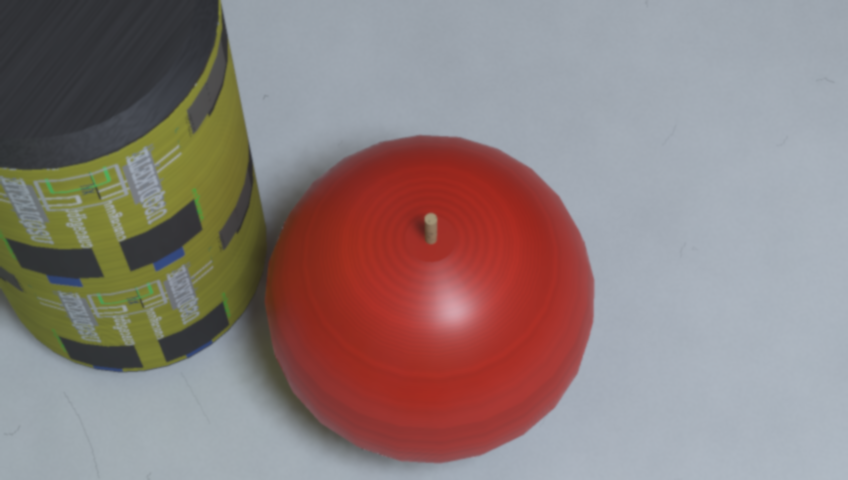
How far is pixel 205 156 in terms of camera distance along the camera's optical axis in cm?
35.7

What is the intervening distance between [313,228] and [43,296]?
6.1 cm

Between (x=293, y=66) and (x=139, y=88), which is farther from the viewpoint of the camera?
(x=293, y=66)

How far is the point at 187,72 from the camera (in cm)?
33.2

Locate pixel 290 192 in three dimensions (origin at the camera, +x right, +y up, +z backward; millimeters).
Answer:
(-34, 12, -454)

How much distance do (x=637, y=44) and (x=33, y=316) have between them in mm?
173

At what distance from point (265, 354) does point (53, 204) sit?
0.107 m

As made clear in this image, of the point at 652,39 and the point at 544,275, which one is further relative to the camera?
the point at 652,39

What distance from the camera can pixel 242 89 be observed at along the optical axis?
0.465 m

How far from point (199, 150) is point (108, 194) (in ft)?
0.071

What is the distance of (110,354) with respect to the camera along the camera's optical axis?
418mm

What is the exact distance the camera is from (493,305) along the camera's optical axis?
37.2 cm

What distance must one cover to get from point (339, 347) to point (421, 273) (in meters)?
0.024

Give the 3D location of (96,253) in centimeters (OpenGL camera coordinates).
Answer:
(-6.7, -0.3, -36.3)

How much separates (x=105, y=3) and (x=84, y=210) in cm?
4.0

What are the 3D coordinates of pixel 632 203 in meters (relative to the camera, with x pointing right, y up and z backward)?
(0.053, 0.009, -0.453)

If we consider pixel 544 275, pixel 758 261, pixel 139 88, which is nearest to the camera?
pixel 139 88

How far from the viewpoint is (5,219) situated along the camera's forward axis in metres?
0.351

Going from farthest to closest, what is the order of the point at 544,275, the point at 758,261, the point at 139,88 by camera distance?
the point at 758,261
the point at 544,275
the point at 139,88

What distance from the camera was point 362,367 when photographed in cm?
37.4

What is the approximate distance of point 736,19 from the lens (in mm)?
474

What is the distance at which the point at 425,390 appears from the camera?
0.373 m

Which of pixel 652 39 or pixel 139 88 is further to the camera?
pixel 652 39
